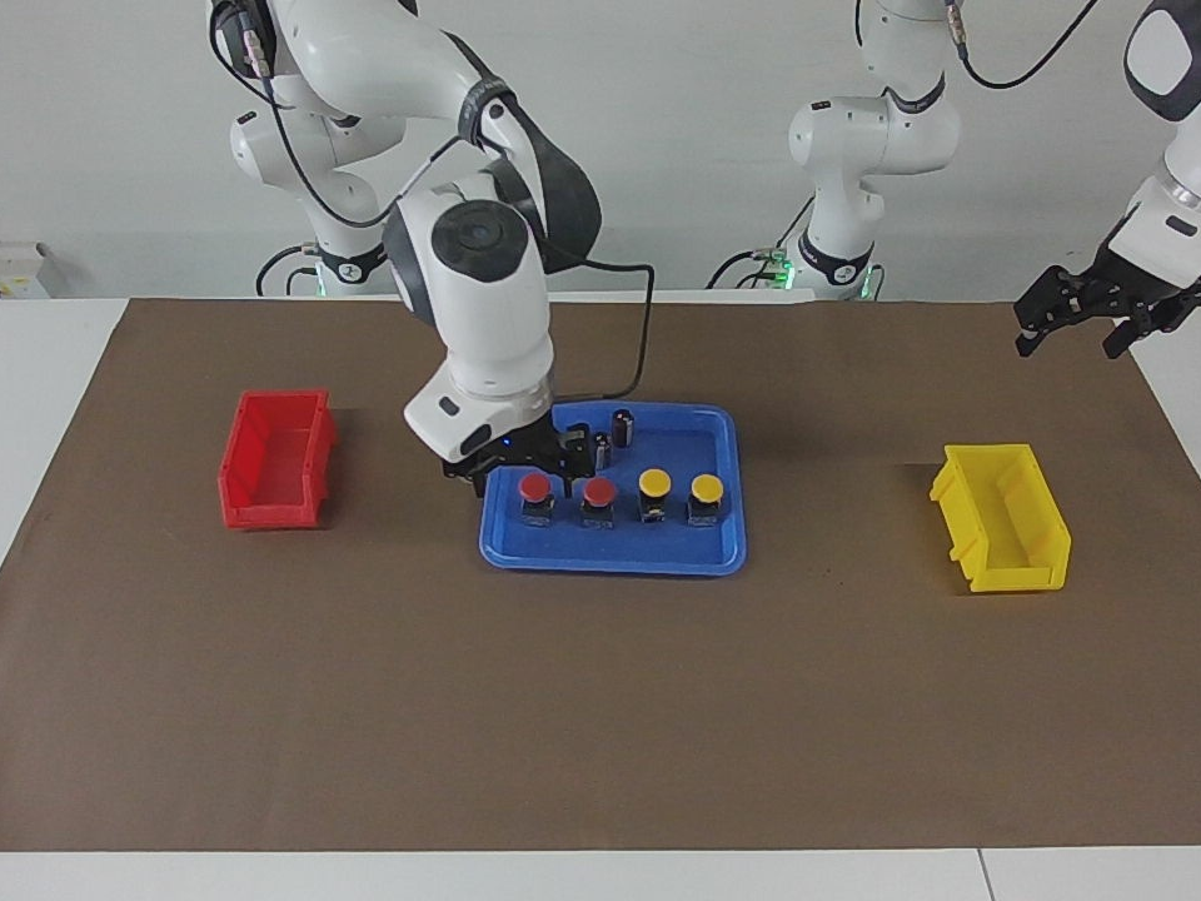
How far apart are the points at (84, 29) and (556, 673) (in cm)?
153.2
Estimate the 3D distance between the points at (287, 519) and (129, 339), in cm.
45.9
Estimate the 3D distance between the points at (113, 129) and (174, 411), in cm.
92.0
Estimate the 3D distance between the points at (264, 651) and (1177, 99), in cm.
101.0
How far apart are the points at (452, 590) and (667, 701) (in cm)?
29.2
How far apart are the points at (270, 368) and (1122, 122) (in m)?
1.857
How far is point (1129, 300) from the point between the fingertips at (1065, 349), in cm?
8.4
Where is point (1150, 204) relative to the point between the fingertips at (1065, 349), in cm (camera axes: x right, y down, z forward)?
-4.7, -8.7, -18.3
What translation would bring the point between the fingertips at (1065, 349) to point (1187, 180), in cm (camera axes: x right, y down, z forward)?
-2.8, -10.0, -19.6
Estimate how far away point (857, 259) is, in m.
1.300
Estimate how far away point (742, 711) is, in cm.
86.7
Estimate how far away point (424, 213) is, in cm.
58.2
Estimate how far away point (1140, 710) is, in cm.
87.8
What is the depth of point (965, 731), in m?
0.855
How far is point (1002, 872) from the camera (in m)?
0.776
